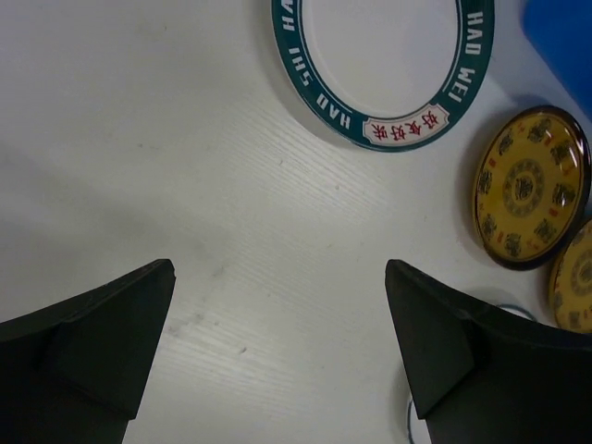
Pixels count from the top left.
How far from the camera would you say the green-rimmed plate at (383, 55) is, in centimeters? 26cm
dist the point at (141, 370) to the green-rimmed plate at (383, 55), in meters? 0.25m
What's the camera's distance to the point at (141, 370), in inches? 5in
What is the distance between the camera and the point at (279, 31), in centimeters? 22cm
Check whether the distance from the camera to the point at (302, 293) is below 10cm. nope
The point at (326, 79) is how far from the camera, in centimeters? 25cm
